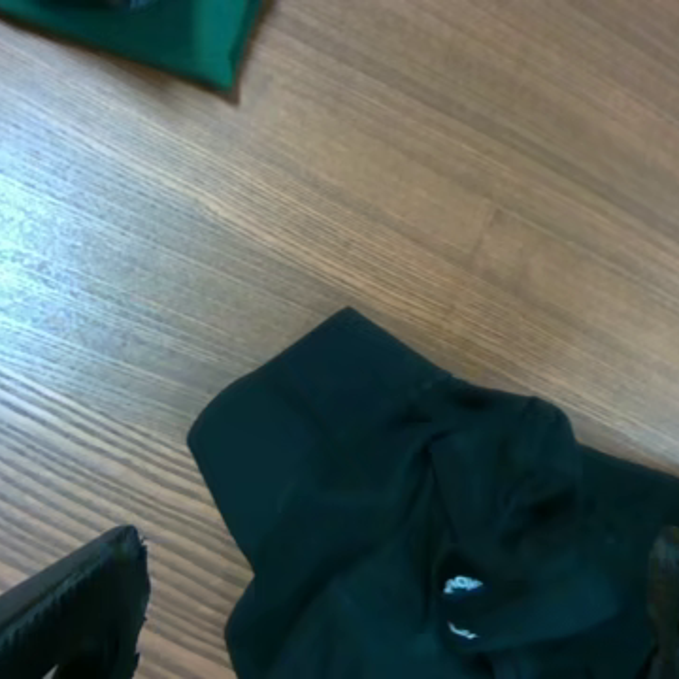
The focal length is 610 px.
The arm's lateral step to align the jaws with the cloth near <446, 534> is 0.022m right.
Measured along the approach axis, the fingertips are short of the cloth near <446, 534> by 0.168m.
